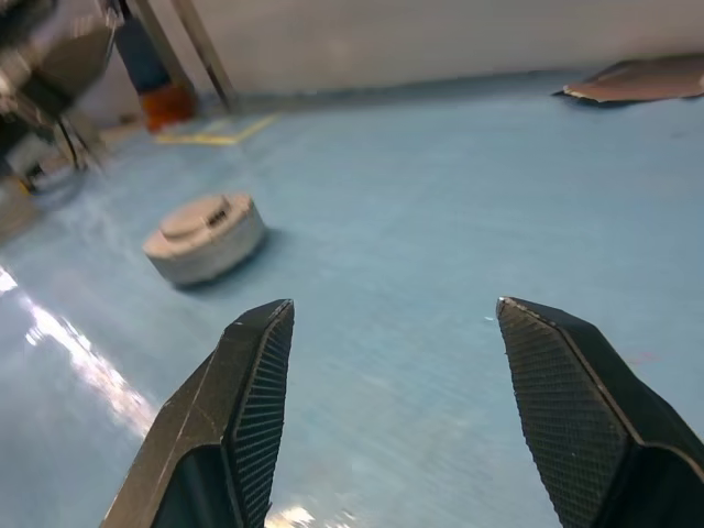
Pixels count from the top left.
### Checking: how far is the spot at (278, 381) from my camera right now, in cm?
About 8.4 cm.

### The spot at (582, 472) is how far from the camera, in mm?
Maybe 68 mm.

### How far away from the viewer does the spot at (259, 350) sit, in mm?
Approximately 76 mm.

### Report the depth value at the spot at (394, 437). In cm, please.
Depth: 21.1 cm.

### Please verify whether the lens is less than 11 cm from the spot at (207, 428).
yes

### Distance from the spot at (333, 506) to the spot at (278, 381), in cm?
Best guess: 14.0 cm.

